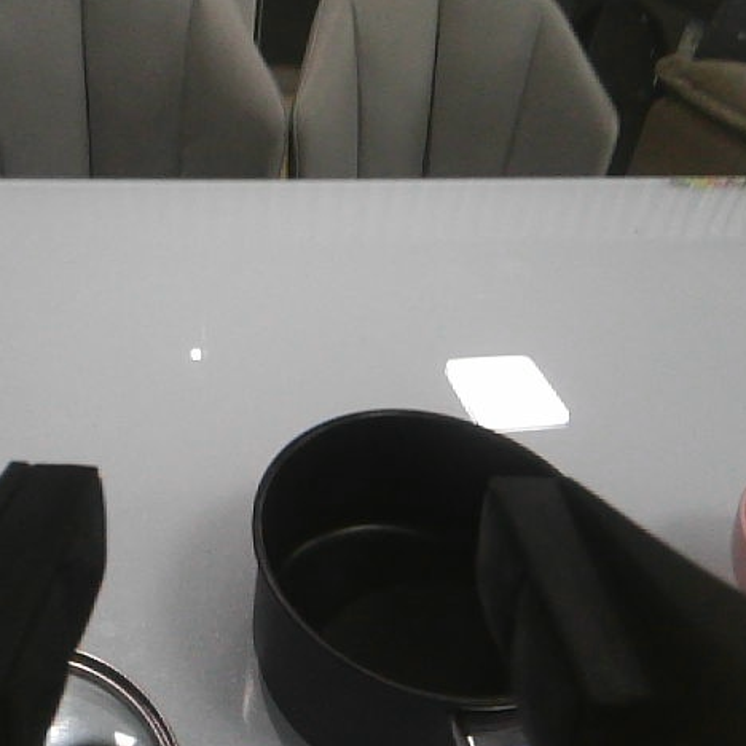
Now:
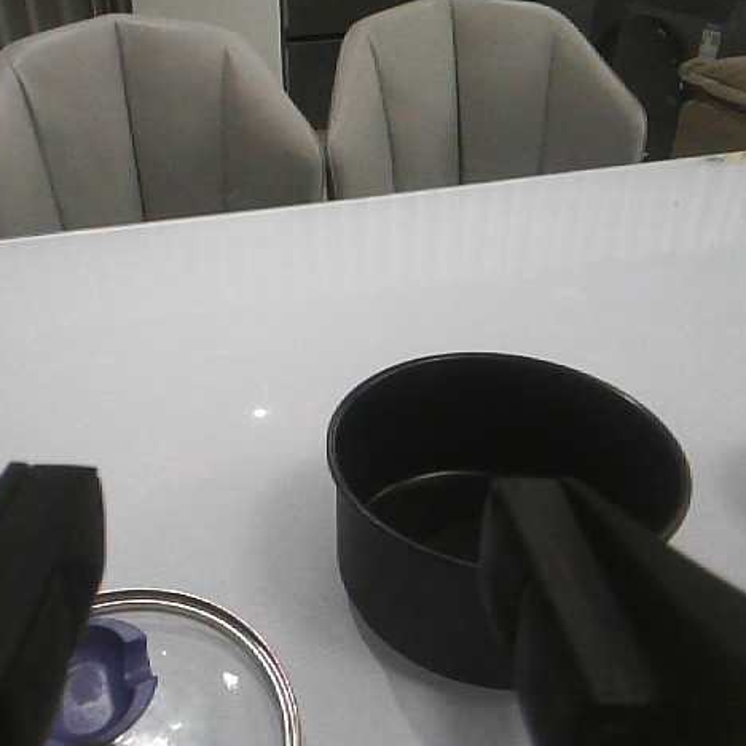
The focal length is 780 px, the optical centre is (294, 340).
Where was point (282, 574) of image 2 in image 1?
[192, 632]
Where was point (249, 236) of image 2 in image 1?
[199, 211]
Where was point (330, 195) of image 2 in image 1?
[291, 164]
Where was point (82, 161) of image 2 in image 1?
[26, 93]
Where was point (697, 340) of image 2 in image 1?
[643, 391]
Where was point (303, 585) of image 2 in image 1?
[213, 648]
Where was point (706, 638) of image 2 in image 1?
on the gripper
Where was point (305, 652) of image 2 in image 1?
[206, 730]
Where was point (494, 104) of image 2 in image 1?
[471, 86]
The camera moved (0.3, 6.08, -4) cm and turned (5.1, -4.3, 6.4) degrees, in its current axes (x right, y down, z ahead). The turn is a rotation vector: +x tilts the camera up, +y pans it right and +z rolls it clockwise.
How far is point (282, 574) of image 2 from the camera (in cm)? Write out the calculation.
Same point in image 1: (192, 632)
Lens distortion: small
Without the rotation = (192, 632) rotated by (-5.1, 4.3, -6.4) degrees = (286, 719)
Shift in y = 719 - 574 = 145 px
Pixels from centre = 719 - 340 = 379 px
Depth = (focal length * move down - pixels from centre * move ahead) / shift = (780 * 6.08 - 379 * (-4)) / 145 = (4742.4 - (-1516)) / 145 = 6258.4 / 145 = 43.2 cm
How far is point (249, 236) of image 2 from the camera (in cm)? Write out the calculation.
Same point in image 1: (199, 211)
Lens distortion: small
Without the rotation = (199, 211) rotated by (-5.1, 4.3, -6.4) degrees = (249, 290)
Shift in y = 290 - 236 = 54 px
Pixels from centre = 290 - 340 = -50 px
Depth = (focal length * move down - pixels from centre * move ahead) / shift = (780 * 6.08 - (-50) * (-4)) / 54 = (4742.4 - 200) / 54 = 4542.4 / 54 = 84.1 cm
